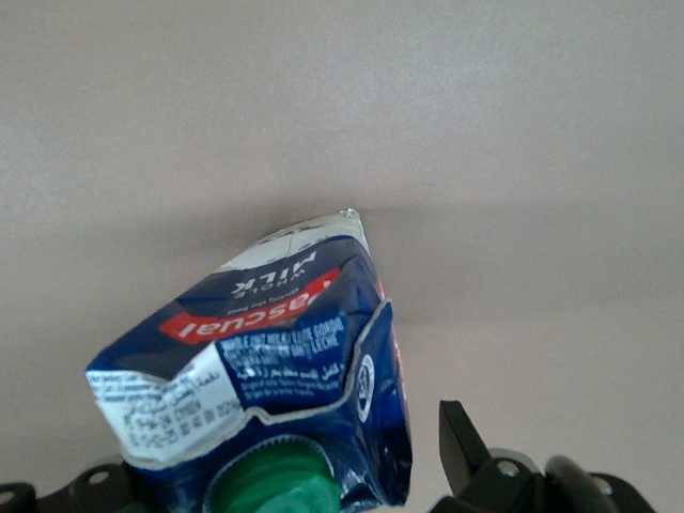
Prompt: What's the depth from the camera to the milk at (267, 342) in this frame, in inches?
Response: 3.9 in.

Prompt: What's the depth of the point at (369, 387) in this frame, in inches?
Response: 4.9 in.

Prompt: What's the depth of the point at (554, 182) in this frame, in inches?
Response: 10.7 in.

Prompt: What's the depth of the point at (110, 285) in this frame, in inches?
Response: 11.4 in.

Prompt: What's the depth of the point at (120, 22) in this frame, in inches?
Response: 9.8 in.

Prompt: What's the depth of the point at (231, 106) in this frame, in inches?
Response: 10.3 in.

